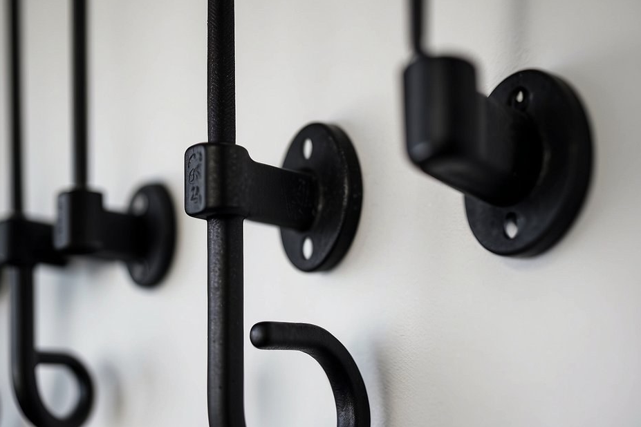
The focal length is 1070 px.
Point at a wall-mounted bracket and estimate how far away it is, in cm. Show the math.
Location: (284, 192)
Edge pixels: (185, 172), (360, 207)
Span in the image = √((360 - 185)² + (207 - 172)²) = 178 px
True span ≈ 5.9 cm
Depth = focal length × true span / span in the image = 1070 × 5.9 / 178 = 35.5 cm
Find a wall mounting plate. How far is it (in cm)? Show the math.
Location: (331, 196)
Edge pixels: (319, 270), (328, 126)
Span in the image = √((328 - 319)² + (270 - 126)²) = 144 px
True span ≈ 4.8 cm
Depth = focal length × true span / span in the image = 1070 × 4.8 / 144 = 35.7 cm
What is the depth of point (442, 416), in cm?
32.6
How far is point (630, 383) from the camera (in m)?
0.287
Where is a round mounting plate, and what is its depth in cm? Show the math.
Location: (554, 174)
Edge pixels: (521, 255), (559, 79)
Span in the image = √((559 - 521)² + (255 - 79)²) = 180 px
True span ≈ 5.1 cm
Depth = focal length × true span / span in the image = 1070 × 5.1 / 180 = 30.3 cm
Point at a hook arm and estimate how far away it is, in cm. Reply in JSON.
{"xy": [232, 390], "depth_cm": 31.7}
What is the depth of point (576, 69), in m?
0.302
